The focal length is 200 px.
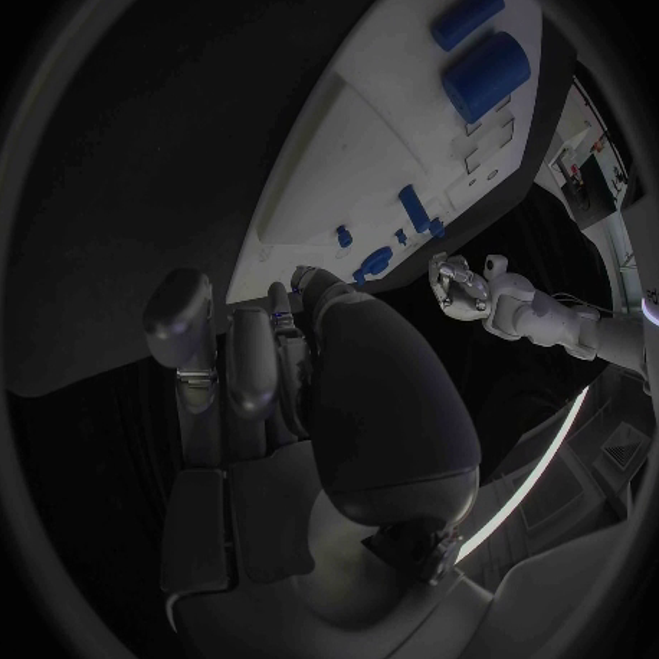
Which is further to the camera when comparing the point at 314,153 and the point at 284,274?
the point at 284,274

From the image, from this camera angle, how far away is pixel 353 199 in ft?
0.471

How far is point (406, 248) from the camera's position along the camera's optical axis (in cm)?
36.5

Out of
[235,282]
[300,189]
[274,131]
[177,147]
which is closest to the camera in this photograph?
[177,147]

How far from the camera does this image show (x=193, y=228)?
0.112 meters

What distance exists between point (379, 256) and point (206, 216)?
10.36 inches

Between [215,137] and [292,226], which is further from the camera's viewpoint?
[292,226]

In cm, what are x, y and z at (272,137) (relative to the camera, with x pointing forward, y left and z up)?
(9.0, 3.3, 9.1)

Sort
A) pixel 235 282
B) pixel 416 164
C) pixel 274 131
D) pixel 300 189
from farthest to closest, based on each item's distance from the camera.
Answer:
pixel 235 282 → pixel 416 164 → pixel 300 189 → pixel 274 131

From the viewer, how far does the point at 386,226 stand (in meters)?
0.239

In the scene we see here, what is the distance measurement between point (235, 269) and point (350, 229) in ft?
0.392

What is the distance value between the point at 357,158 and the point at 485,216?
56.5cm

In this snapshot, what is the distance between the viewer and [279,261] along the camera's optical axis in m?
0.199

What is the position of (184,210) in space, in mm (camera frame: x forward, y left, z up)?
(97, 95, 62)

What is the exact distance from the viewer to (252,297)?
0.237 meters

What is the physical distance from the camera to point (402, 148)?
113 millimetres

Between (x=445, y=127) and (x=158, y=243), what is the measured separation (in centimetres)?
24.3

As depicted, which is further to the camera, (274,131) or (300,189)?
(300,189)

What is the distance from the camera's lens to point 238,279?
0.615 feet

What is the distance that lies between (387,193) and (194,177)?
15.3cm

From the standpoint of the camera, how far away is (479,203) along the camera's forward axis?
315mm

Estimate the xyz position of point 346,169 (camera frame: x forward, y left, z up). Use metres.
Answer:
(0.112, -0.011, 0.085)

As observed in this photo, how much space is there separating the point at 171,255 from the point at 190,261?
0.018 metres
